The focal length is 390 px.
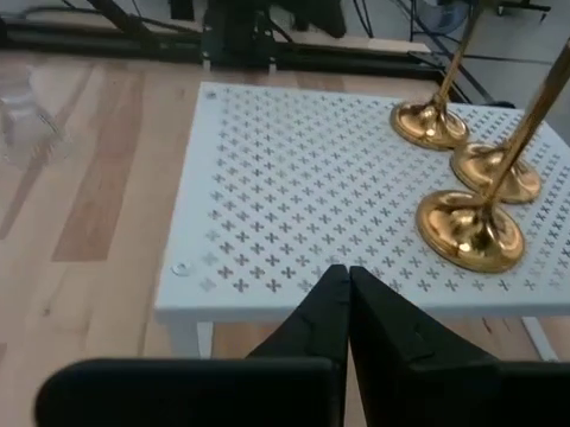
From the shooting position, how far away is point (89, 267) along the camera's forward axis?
1.152ft

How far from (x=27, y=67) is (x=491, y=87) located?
2.964m

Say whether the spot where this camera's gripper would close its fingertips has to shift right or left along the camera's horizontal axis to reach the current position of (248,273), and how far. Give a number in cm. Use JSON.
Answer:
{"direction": "left", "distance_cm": 3.6}

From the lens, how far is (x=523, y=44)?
3.450 m

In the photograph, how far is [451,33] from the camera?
10.976 ft

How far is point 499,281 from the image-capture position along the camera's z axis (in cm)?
20.8

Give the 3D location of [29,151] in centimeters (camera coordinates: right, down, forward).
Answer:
(-28.4, -6.9, 45.0)

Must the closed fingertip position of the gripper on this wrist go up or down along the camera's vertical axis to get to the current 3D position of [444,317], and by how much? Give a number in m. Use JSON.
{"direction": "down", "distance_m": 0.035}

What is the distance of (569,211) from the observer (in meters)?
0.258

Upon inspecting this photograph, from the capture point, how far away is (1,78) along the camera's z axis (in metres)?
0.395

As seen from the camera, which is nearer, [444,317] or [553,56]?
[444,317]

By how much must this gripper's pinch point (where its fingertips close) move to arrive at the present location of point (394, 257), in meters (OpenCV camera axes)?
(0.043, 0.005, 0.105)

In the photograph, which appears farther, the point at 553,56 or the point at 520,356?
the point at 553,56

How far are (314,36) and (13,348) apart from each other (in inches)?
27.19

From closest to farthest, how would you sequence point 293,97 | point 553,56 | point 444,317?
point 444,317, point 293,97, point 553,56

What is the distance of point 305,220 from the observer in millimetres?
227

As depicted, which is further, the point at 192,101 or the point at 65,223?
the point at 192,101

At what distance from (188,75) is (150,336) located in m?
0.435

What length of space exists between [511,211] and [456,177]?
0.143 ft

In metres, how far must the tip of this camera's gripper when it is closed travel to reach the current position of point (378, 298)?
0.028

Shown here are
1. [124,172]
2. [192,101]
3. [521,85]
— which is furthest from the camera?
[521,85]

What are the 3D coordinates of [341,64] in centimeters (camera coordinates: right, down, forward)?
(10.0, -26.2, 67.8)

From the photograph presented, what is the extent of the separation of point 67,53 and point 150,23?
15.4 centimetres

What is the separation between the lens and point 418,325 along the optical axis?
67 millimetres

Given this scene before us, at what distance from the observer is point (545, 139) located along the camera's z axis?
326 millimetres

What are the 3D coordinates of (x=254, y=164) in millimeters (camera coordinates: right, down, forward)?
(-20, -33, 260)

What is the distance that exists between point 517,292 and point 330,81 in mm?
524
